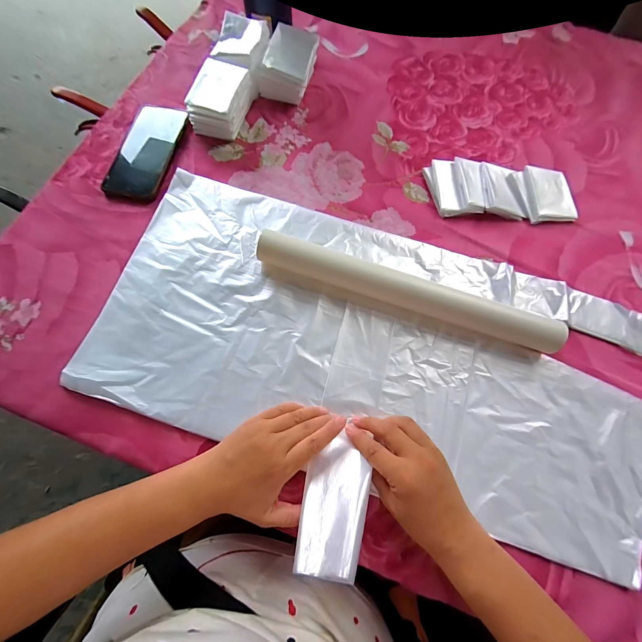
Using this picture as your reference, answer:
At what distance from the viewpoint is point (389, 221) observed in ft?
1.32

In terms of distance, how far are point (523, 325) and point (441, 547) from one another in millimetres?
238

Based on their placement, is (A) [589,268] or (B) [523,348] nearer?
(B) [523,348]

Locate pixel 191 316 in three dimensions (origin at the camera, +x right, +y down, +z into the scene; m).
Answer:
(-0.155, -0.006, 0.349)

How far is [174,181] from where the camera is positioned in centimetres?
39.9

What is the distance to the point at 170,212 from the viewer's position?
38.9 cm

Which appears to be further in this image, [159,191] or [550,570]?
[159,191]

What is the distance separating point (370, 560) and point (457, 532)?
0.10 metres

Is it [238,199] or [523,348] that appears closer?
[523,348]

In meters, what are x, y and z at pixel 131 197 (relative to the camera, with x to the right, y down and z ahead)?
(-0.257, -0.168, 0.396)

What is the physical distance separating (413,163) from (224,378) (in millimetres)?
401

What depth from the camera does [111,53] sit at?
1.30 m

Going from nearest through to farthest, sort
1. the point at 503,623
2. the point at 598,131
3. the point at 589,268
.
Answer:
1. the point at 503,623
2. the point at 589,268
3. the point at 598,131

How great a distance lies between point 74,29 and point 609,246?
2166mm

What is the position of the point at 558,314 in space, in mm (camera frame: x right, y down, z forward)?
(292, -9, 360)

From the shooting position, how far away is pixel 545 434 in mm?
321

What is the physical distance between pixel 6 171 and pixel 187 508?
148.7 centimetres

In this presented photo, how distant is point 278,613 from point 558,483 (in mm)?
306

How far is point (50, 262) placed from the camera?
0.37 metres

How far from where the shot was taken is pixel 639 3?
0.58 m

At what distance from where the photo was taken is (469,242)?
0.39 m

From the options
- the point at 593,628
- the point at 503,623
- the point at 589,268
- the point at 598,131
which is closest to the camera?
the point at 503,623

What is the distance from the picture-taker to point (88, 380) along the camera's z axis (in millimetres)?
321
